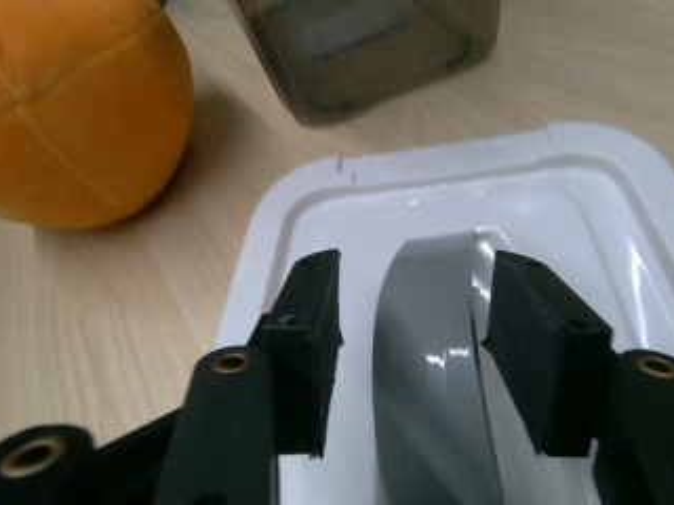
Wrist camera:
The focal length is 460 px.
> So is the plush seen at 49,106 further from the camera than 10 inches, would you say? (Y/N)
N.
> So is the lid seen at 599,200 further from the camera than 9 inches, would you say? (Y/N)
N.
> So is point 17,112 further from the camera than 4 inches, would you say? (Y/N)
Y.
> So is the bin seen at 378,47 further from the camera than 17 inches, would you say? (Y/N)
N.
> So is point 13,423 further from the camera than 15 inches, would you say? (Y/N)
N.
> So is point 390,57 further from the camera than 5 inches, would you say? (Y/N)
Y.
> Depth ordering question: point 388,89 in front of the handle seen at 434,369 relative to the camera? (Y/N)
N.
> How far do you reckon the lid seen at 599,200 is from the handle seen at 434,369? Roughly is fine. Don't use digits.
Five inches.
